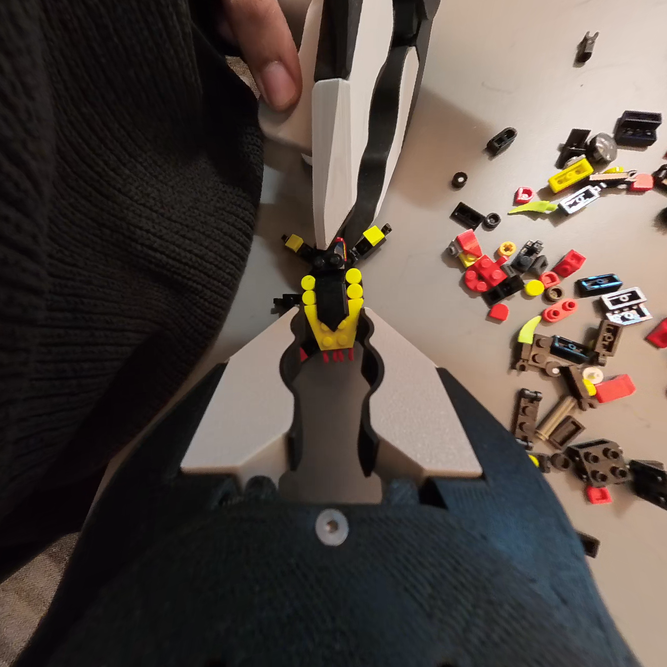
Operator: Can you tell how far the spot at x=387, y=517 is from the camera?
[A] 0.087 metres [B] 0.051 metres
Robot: B
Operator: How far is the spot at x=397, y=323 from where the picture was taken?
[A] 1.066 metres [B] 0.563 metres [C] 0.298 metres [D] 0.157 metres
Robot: D
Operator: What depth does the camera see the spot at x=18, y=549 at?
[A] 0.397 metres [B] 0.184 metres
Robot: B
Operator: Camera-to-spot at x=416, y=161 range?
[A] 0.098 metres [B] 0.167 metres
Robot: B
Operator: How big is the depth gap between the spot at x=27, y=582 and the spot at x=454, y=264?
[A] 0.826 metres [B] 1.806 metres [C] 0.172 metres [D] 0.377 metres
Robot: A
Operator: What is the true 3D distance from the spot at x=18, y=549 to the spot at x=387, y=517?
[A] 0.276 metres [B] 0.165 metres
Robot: A
